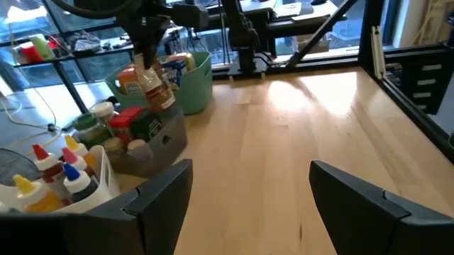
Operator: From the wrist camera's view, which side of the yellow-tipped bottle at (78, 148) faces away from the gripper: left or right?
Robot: left
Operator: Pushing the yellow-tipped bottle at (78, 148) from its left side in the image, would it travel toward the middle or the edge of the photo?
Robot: the middle
